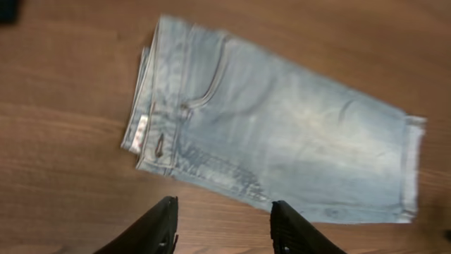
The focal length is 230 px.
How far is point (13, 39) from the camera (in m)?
0.280
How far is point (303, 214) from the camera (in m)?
0.385
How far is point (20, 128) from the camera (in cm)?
27.4
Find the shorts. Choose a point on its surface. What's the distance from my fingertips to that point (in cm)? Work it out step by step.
Where the fingertips would meet: at (224, 208), depth ≈ 9.5 cm
Shorts: at (248, 127), depth ≈ 36.6 cm
Forward = object depth − fingertip depth = 36.6 − 9.5 = 27.1 cm
Right of the fingertips ≈ 3.6 cm
Down from the fingertips ≈ -3.4 cm
Straight-line distance = √(forward² + right² + down²) = √(27.1² + 3.6² + (-3.4)²) = 27.5 cm
